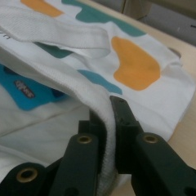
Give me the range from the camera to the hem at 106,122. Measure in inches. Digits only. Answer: 3.4
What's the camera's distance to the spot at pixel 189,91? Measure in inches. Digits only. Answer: 12.0
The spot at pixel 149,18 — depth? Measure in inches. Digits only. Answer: 80.3
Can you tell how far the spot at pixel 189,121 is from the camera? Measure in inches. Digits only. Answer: 11.7
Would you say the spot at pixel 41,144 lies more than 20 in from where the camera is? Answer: no
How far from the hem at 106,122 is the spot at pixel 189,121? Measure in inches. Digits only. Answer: 10.2
